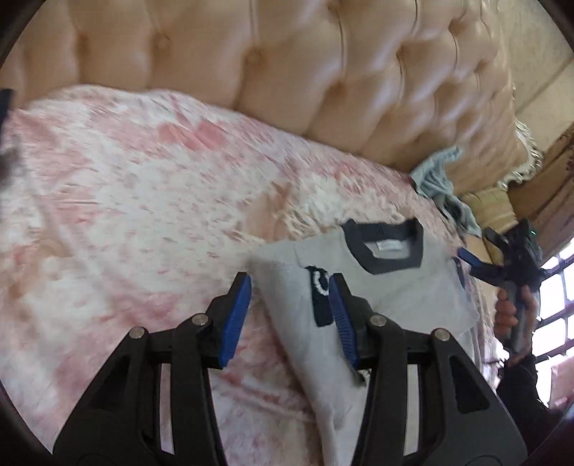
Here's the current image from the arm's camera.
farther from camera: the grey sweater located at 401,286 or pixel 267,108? It would be pixel 267,108.
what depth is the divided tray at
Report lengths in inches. There isn't a divided tray in this view.
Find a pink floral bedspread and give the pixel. 125,200
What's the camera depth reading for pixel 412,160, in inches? Pixel 412,160 sits about 17.9 inches away.
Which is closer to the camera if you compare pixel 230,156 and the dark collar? Pixel 230,156 is nearer the lens.
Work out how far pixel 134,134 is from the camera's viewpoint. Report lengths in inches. Its depth is about 5.5 inches.
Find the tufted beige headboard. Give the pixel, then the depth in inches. 323,79, 10.4 inches
